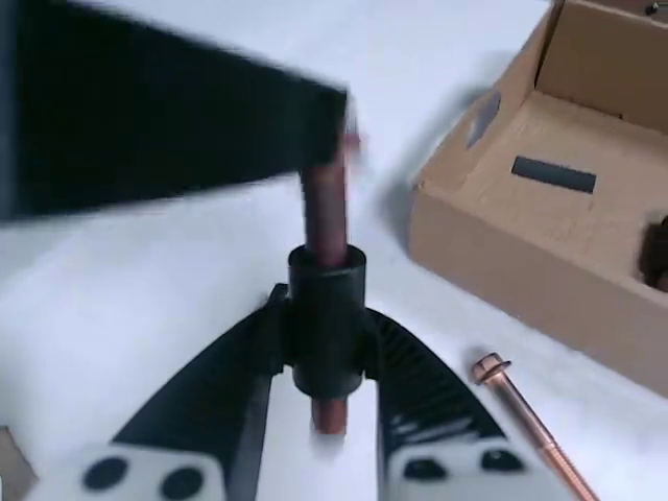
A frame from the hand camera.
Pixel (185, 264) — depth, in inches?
11.5 inches.
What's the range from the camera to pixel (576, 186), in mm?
307 millimeters.
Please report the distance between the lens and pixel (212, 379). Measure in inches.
4.0 inches.
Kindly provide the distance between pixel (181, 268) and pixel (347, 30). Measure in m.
0.271 meters.
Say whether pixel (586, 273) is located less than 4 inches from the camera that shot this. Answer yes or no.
No.
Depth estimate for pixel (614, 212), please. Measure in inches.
11.6 inches.
